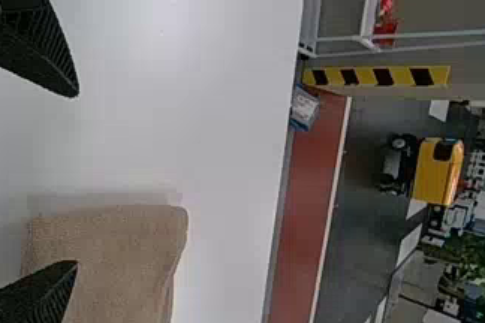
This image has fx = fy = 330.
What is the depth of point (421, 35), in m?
1.411
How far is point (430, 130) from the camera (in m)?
5.650
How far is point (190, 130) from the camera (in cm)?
39.0
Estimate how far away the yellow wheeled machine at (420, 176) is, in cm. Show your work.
Physical size ~ 70.0 cm
Edge pixels: (416, 197), (428, 138)
Size in the image = sqrt((428 - 416)**2 + (197 - 138)**2) = 60 px
Distance = focal length * physical size / size in the image = 330 * 70.0 / 60 = 385.0 cm
